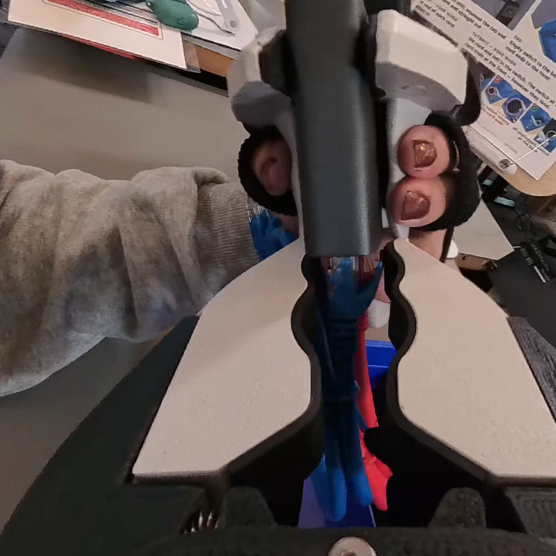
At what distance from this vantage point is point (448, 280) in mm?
101

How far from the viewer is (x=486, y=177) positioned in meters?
2.314

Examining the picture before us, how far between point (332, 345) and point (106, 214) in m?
0.200

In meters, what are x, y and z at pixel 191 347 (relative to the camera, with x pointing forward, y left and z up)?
(0.091, 0.017, -0.014)

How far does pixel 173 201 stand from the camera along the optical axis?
0.857 feet

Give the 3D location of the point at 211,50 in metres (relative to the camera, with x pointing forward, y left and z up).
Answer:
(0.623, 0.088, 0.326)

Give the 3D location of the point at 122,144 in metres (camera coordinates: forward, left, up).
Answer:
(0.502, 0.163, 0.148)

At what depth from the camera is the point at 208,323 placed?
0.097 meters

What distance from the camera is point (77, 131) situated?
49.0 centimetres

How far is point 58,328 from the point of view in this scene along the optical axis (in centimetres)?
28.1

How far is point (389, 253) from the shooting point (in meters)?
0.115

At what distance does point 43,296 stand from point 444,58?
0.255m

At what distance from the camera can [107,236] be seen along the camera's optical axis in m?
0.270

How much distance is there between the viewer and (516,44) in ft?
1.502
